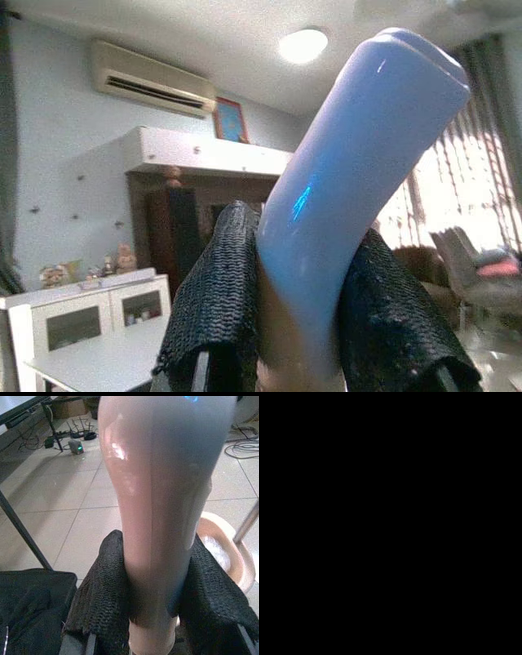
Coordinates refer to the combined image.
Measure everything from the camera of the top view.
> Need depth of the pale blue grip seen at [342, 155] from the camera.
2.7 in
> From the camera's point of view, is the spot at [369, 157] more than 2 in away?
yep
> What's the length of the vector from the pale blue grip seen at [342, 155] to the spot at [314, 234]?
0.7 in
